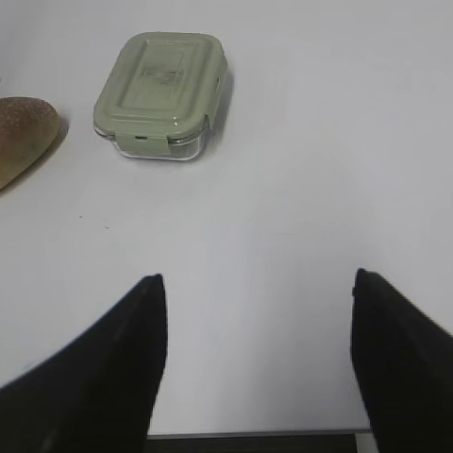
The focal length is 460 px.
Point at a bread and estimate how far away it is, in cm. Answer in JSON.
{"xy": [1, 141], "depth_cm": 40.0}
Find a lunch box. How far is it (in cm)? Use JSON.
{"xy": [159, 95], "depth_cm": 41.6}
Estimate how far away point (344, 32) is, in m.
0.549
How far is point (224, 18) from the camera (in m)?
0.574
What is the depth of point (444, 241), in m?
0.387
